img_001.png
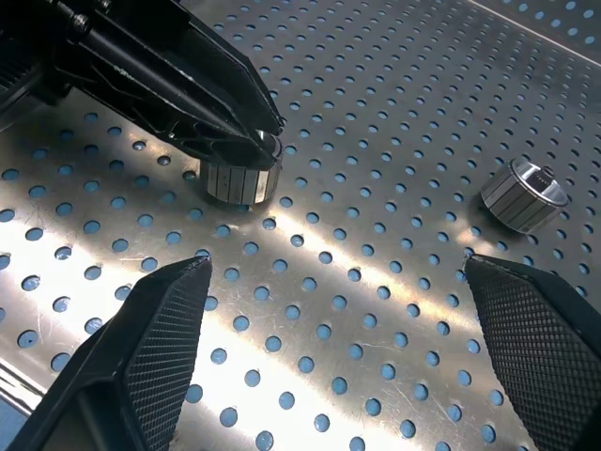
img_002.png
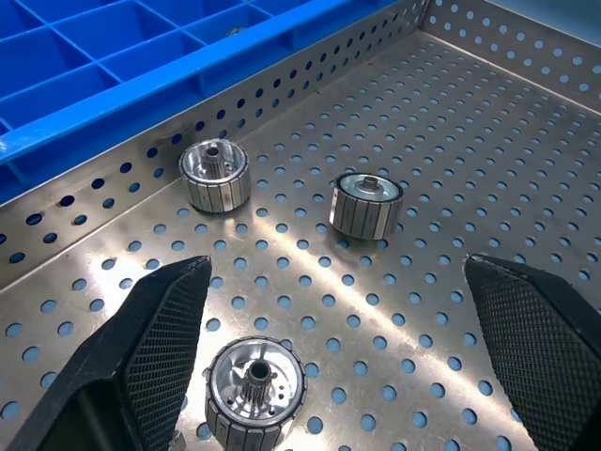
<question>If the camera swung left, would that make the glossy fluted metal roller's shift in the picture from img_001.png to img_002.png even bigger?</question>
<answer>no</answer>
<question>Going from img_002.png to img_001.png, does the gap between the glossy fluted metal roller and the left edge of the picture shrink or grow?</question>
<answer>grow</answer>
